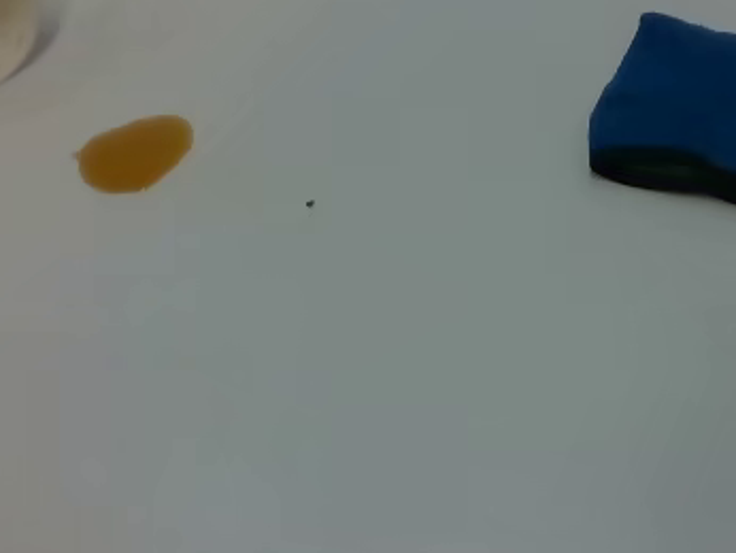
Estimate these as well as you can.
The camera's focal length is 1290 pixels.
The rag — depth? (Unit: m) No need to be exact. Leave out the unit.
0.59
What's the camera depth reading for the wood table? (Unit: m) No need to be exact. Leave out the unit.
Not in view.
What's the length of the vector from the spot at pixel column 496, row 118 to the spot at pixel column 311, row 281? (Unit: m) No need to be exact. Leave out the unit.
0.12
